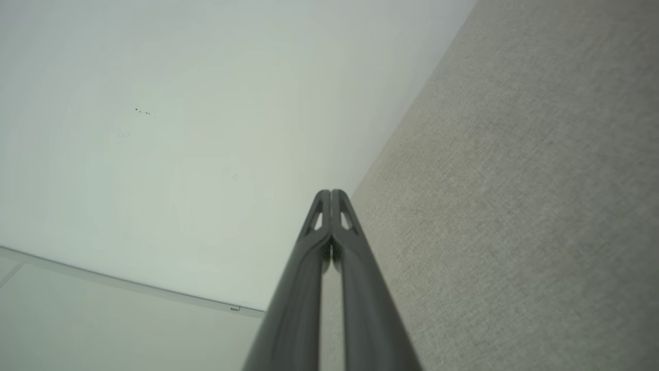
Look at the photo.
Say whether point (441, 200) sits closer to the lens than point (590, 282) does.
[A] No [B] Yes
A
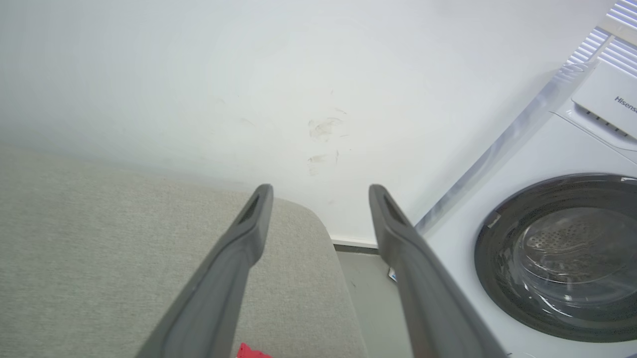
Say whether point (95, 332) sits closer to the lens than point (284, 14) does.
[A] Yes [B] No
A
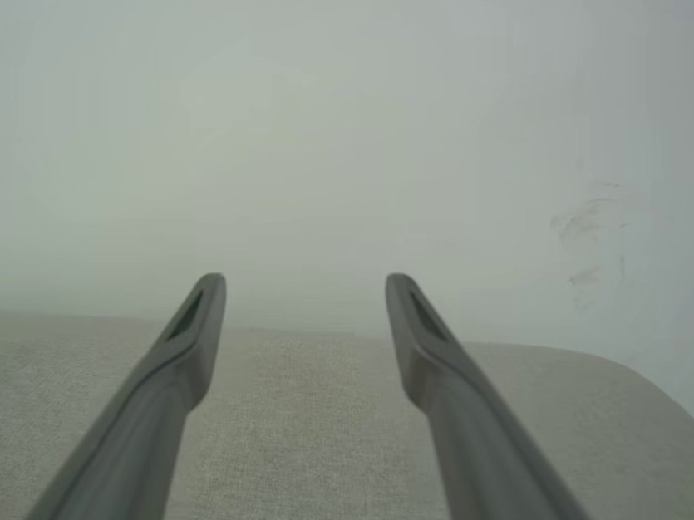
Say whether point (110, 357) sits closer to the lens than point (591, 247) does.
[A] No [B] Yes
B
